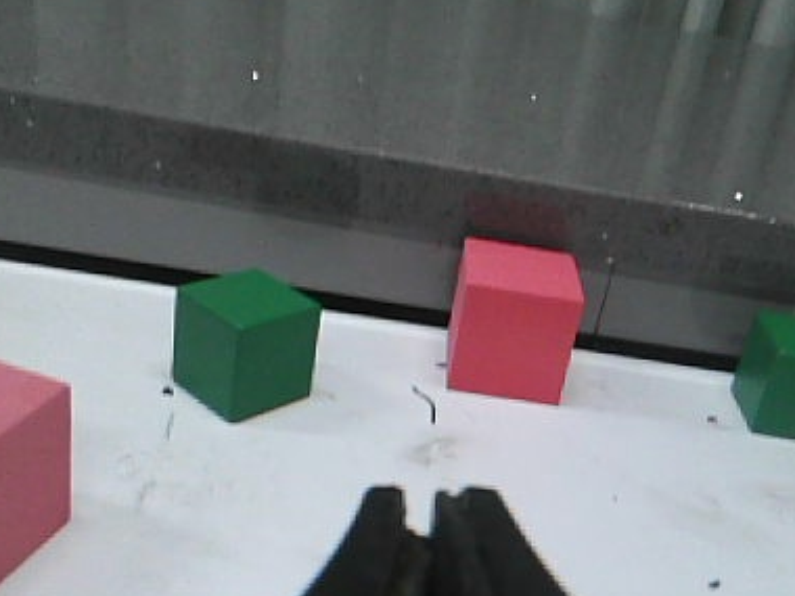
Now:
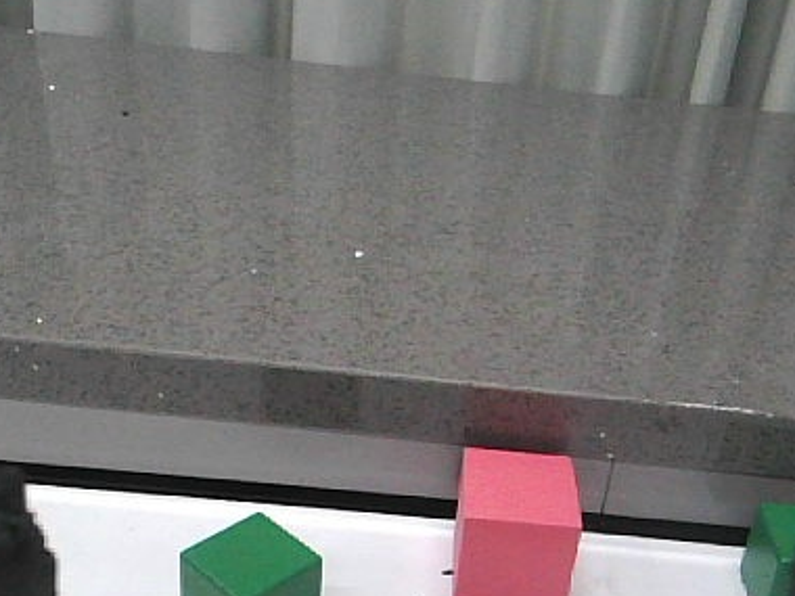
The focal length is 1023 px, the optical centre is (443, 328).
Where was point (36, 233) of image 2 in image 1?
[30, 27]
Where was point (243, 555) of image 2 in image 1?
[242, 293]
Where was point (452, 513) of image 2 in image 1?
[446, 316]
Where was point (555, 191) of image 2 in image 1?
[554, 65]
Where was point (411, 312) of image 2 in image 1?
[414, 121]
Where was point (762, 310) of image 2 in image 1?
[762, 158]
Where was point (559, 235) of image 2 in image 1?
[560, 92]
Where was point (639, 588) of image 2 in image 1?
[633, 392]
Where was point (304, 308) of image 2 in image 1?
[306, 106]
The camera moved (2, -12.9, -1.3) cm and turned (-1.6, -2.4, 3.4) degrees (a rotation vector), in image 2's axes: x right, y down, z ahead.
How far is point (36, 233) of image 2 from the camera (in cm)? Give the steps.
Same point in image 1: (30, 27)
Lens distortion: small
Without the rotation = (30, 27) rotated by (1.6, 2.4, -3.4) degrees = (58, 25)
Parallax in y = 25 − 233 = -208 px
Pixels from centre = 25 − 328 = -303 px
Depth = (focal length × move down − pixels from centre × move ahead) ÷ parallax = (1023 × (-12.9) − (-303) × (-1.3)) ÷ (-208) = (-13196.7 − 393.9) ÷ (-208) = -13590.6 ÷ (-208) = 65.3 cm
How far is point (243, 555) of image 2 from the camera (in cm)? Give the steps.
Same point in image 1: (242, 293)
Lens distortion: small
Without the rotation = (242, 293) rotated by (1.6, 2.4, -3.4) degrees = (283, 275)
Parallax in y = 275 − 555 = -280 px
Pixels from centre = 275 − 328 = -53 px
Depth = (focal length × move down − pixels from centre × move ahead) ÷ parallax = (1023 × (-12.9) − (-53) × (-1.3)) ÷ (-280) = (-13196.7 − 68.9) ÷ (-280) = -13265.6 ÷ (-280) = 47.4 cm
